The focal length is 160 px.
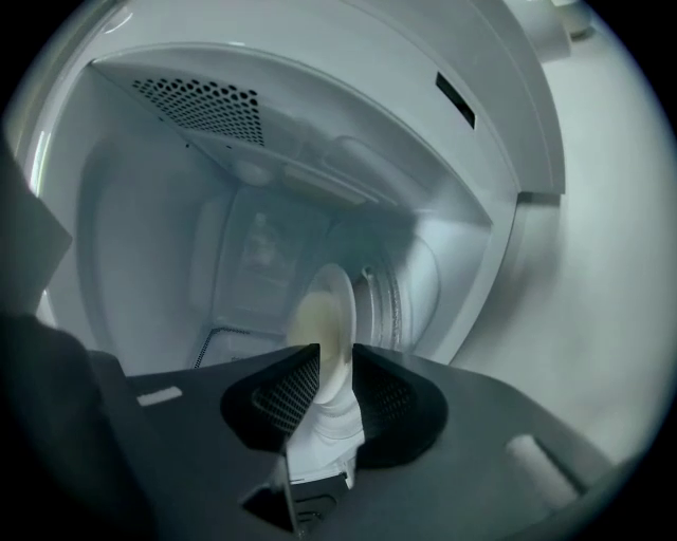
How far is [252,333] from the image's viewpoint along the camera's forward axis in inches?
11.74

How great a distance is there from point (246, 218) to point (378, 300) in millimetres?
261

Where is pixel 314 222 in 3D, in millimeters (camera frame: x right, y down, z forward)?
(-43, -86, 290)

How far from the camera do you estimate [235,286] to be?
0.281m

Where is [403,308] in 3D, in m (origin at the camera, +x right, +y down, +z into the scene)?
(0.046, 0.028, 0.104)

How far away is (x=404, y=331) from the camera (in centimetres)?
9.9

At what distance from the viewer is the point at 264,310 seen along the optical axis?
0.313 meters

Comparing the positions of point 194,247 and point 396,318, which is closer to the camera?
point 396,318

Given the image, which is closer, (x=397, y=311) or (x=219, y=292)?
(x=397, y=311)

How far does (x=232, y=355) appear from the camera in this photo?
0.801 feet

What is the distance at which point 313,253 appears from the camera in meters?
0.308

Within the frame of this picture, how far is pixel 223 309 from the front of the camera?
0.276 m

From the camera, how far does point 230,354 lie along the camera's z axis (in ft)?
0.797

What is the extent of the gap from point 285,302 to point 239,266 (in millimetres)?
117

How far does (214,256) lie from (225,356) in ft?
0.600

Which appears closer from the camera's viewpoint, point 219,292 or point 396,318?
point 396,318

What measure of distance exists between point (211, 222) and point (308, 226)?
16.8 cm

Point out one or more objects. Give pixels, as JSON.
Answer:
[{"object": "white plate", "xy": [346, 306]}]
